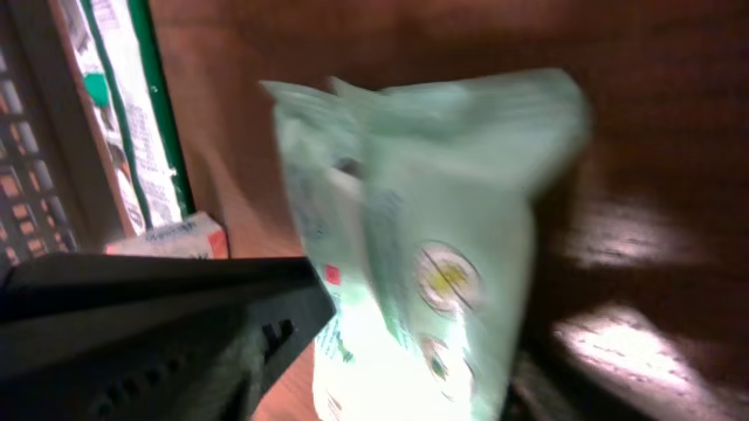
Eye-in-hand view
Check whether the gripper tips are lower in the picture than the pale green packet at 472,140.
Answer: Yes.
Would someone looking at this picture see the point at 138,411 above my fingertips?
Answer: No.
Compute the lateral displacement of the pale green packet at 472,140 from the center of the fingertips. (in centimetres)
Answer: Looks like 2.0 cm right.
